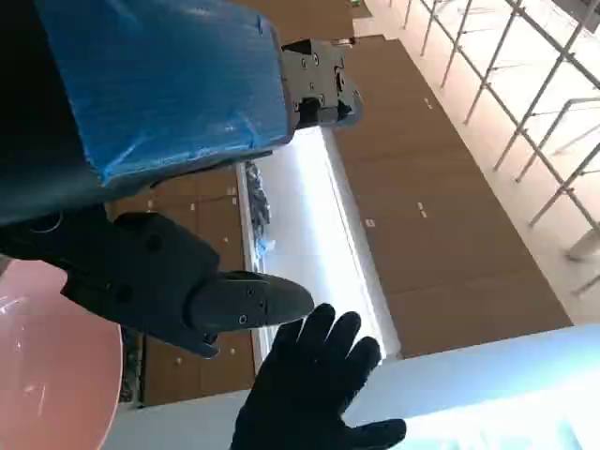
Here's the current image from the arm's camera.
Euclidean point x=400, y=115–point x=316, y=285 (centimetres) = 130
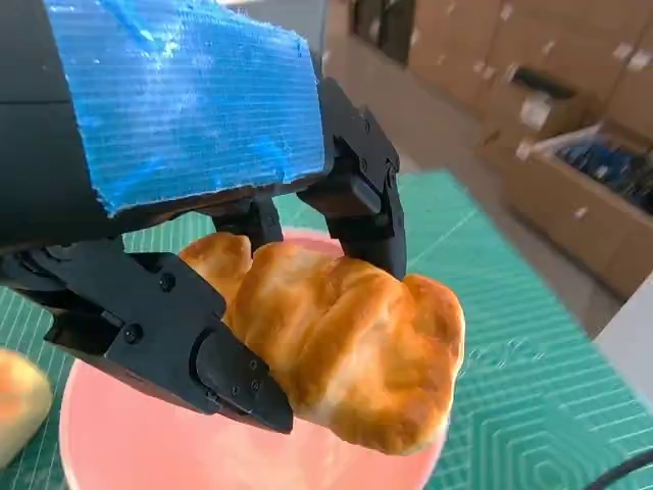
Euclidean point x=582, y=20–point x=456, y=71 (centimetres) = 63
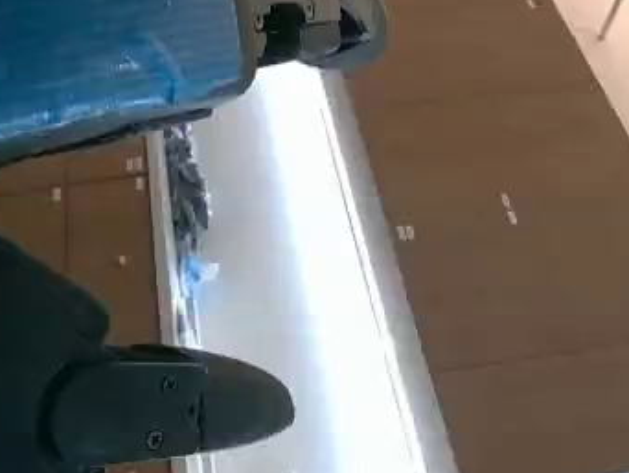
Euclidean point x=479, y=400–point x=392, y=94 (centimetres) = 103
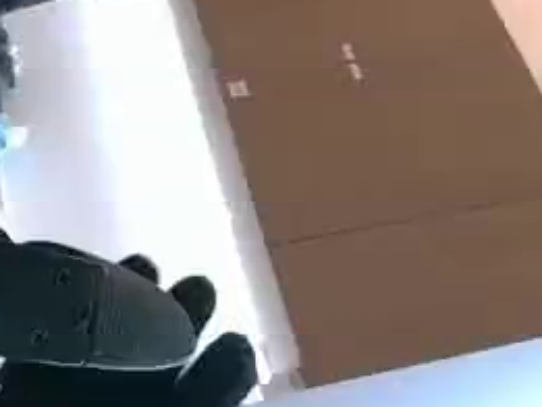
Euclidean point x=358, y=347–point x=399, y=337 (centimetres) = 9
